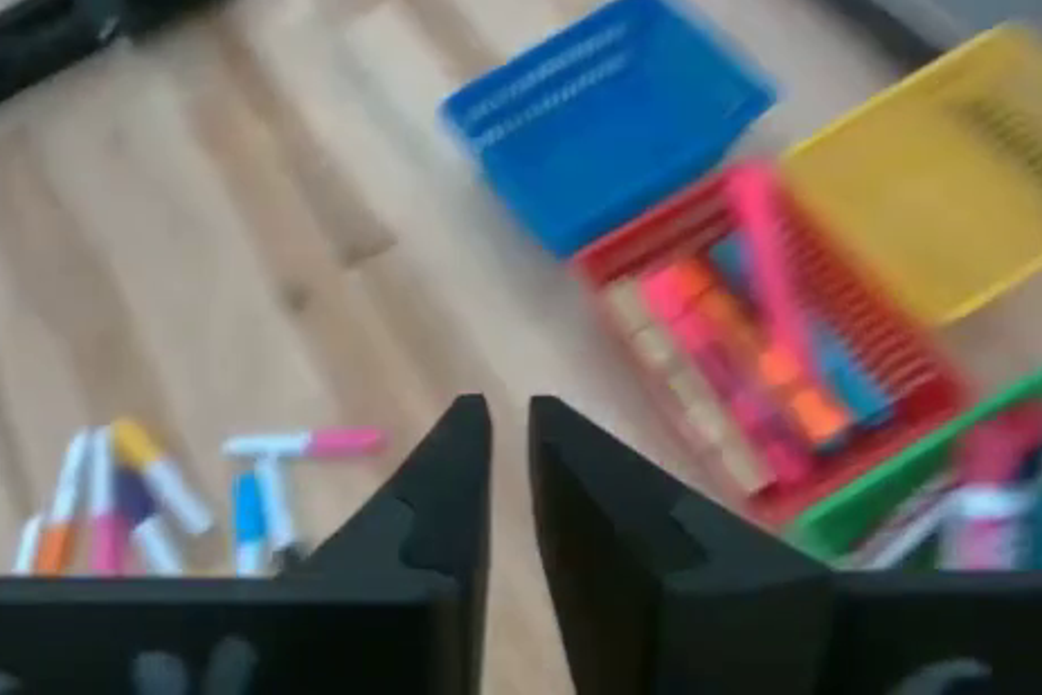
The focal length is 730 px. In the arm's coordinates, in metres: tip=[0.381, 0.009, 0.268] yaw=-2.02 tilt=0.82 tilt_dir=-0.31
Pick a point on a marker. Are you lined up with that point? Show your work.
Marker: at (136, 446)
Where the gripper would land if it went straight down: (540, 575)
Error right in the picture: about -0.222 m
Error up in the picture: about 0.069 m
Picture right, in the arm's axes = (cos(yaw), sin(yaw)) = (cos(-2.02), sin(-2.02)) = (-0.434, -0.901)
Picture up, in the arm's axes = (-sin(yaw), cos(yaw)) = (0.901, -0.434)
Move = error right * picture right + error up * picture up = -0.222 * (-0.434, -0.901) + 0.069 * (0.901, -0.434) = (0.159, 0.170) m
Target = tip + move = (0.381, 0.009) + (0.159, 0.170) = (0.540, 0.179) m
Length of the move = sqrt(0.159^2 + 0.170^2) = 0.233 m
Lined up (within 0.02 m)? 0.233 >= 0.02, so no
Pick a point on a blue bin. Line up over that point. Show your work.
Blue bin: at (606, 118)
Where the gripper would land if it went straight down: (540, 575)
Error right in the picture: about 0.059 m
Error up in the picture: about 0.272 m
Picture right, in the arm's axes = (cos(yaw), sin(yaw)) = (cos(-2.02), sin(-2.02)) = (-0.434, -0.901)
Picture up, in the arm's axes = (-sin(yaw), cos(yaw)) = (0.901, -0.434)
Move = error right * picture right + error up * picture up = 0.059 * (-0.434, -0.901) + 0.272 * (0.901, -0.434) = (0.219, -0.171) m
Target = tip + move = (0.381, 0.009) + (0.219, -0.171) = (0.600, -0.162) m
Length of the move = sqrt(0.219^2 + (-0.171)^2) = 0.278 m
Lined up already (within 0.02 m)? 0.278 >= 0.02, so no
